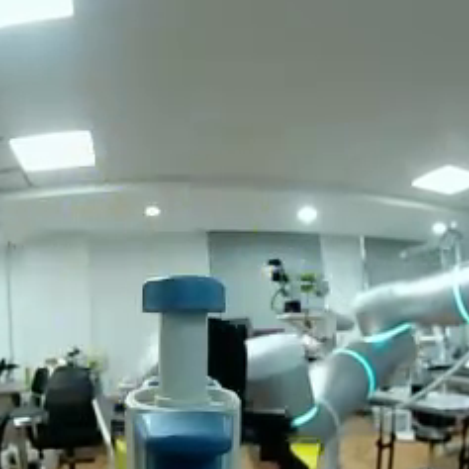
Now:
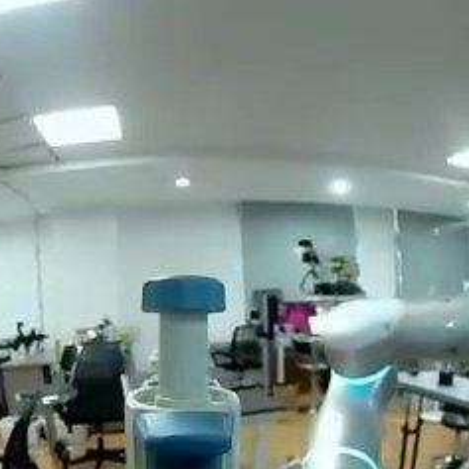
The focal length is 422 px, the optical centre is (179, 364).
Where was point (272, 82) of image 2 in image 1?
[242, 107]
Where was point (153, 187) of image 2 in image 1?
[124, 215]
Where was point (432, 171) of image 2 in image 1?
[398, 194]
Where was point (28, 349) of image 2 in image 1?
out of view
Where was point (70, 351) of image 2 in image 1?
[42, 374]
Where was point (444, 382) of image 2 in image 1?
[416, 395]
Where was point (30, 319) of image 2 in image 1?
[0, 348]
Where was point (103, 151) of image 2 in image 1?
[77, 177]
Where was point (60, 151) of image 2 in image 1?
[34, 177]
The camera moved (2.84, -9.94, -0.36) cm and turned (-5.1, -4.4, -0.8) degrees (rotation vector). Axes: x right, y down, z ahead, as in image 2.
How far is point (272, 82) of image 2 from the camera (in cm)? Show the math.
Same point in image 1: (242, 107)
Lens distortion: too large to triangulate
Depth ≈ 219.6 cm
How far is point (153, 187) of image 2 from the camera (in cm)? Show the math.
Same point in image 1: (124, 215)
Lens distortion: too large to triangulate
Depth ≈ 440.4 cm
